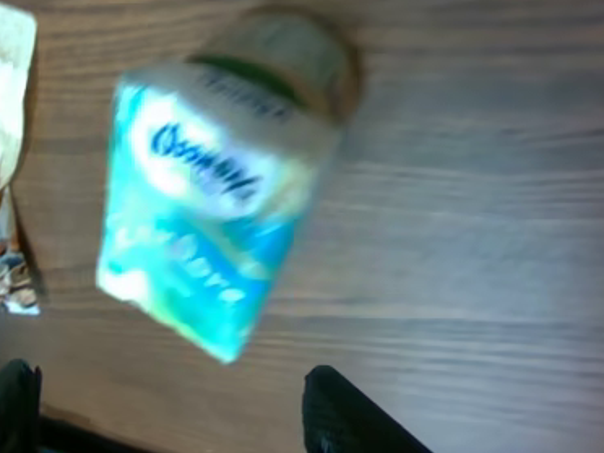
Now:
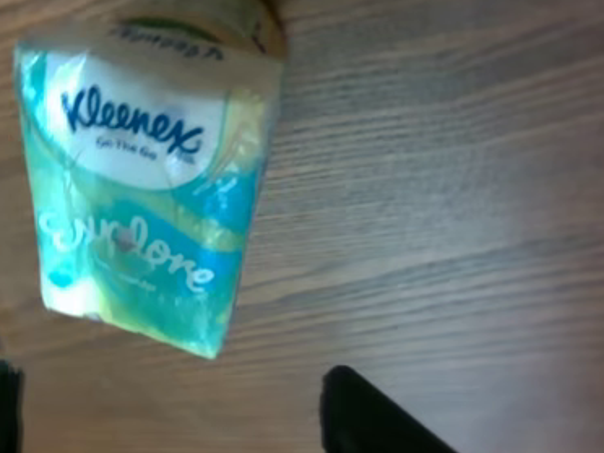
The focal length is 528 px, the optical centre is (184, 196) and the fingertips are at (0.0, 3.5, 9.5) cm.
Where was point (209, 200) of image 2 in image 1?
[251, 238]
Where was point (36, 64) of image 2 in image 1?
[134, 96]
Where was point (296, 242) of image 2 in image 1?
[333, 270]
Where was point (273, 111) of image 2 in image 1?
[326, 171]
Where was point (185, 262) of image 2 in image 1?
[221, 280]
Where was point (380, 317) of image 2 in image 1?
[399, 358]
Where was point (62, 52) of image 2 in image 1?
[156, 90]
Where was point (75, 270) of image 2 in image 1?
[129, 263]
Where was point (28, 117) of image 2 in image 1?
[116, 136]
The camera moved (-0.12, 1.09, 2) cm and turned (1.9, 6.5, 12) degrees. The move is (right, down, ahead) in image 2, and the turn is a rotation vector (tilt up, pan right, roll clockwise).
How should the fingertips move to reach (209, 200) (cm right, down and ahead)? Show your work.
Match in image 1: (251, 238)
Lens distortion: small
Corrected for the turn = (251, 238) rotated by (-1.9, -6.5, -12) degrees = (200, 247)
Shift in y = 247 − 200 = 47 px
Pixels from centre = 247 − 196 = 51 px
Depth = (focal length × move down − pixels from centre × move ahead) ÷ shift = (528 × 1.09 − 51 × 2) ÷ 47 = (575.52 − 102) ÷ 47 = 473.52 ÷ 47 = 10.1 cm
Right of the camera = (x − centre x) × depth ÷ focal length = (209 − 184) × 10.1 ÷ 528 = 0.5 cm
Down from the camera = (y − centre y) × depth ÷ focal length = (200 − 196) × 10.1 ÷ 528 = 0.1 cm
Offset = (right, down, depth) − fingertips = (0.5, 0.1, 10.1) − (0.0, 3.5, 9.5) = (0.5, -3.4, 0.6) cm
Between the fingers? no
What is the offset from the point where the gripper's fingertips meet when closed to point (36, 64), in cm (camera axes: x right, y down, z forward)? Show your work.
Match in image 1: (134, 96)
Lens distortion: small
Corrected for the turn = (134, 96) rotated by (-1.9, -6.5, -12) degrees = (55, 131)
Shift in y = 131 − 64 = 67 px
Pixels from centre = 131 − 196 = -65 px
Depth = (focal length × move down − pixels from centre × move ahead) ÷ shift = (528 × 1.09 − (-65) × 2) ÷ 67 = (575.52 − (-130)) ÷ 67 = 705.52 ÷ 67 = 10.5 cm
Right of the camera = (x − centre x) × depth ÷ focal length = (36 − 184) × 10.5 ÷ 528 = -2.9 cm
Down from the camera = (y − centre y) × depth ÷ focal length = (64 − 196) × 10.5 ÷ 528 = -2.6 cm
Offset = (right, down, depth) − fingertips = (-2.9, -2.6, 10.5) − (0.0, 3.5, 9.5) = (-2.9, -6.1, 1.0) cm
Between the fingers? no
